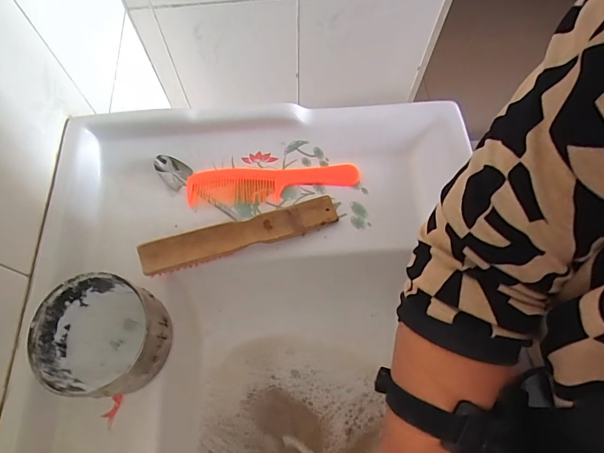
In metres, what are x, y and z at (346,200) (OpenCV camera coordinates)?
(0.050, -0.029, 0.441)

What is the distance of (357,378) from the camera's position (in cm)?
47.3

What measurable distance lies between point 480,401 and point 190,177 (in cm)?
35.1

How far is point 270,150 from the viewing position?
457 millimetres

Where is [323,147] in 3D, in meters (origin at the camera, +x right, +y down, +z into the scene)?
(0.025, -0.093, 0.457)

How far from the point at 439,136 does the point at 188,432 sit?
454 mm

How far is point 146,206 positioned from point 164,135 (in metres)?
0.087

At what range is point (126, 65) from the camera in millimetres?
714

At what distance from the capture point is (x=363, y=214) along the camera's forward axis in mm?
435

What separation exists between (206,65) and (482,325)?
0.706 meters

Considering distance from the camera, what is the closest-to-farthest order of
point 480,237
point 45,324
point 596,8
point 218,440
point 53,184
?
point 596,8 → point 480,237 → point 45,324 → point 53,184 → point 218,440

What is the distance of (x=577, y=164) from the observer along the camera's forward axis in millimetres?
191

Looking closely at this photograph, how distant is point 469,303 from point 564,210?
81 millimetres

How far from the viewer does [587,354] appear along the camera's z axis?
8.90 inches

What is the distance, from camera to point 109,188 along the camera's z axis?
0.432m

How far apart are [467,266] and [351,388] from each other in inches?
10.64

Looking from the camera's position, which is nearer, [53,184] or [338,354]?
[53,184]

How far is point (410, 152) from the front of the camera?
0.465 m

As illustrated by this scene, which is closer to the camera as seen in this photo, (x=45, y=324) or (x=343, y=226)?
(x=45, y=324)

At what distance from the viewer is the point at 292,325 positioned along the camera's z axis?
18.98 inches

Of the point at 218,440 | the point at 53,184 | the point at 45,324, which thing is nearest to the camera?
the point at 45,324

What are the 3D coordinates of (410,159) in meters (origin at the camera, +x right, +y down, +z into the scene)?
(0.128, -0.079, 0.467)

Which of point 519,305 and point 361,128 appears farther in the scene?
point 361,128
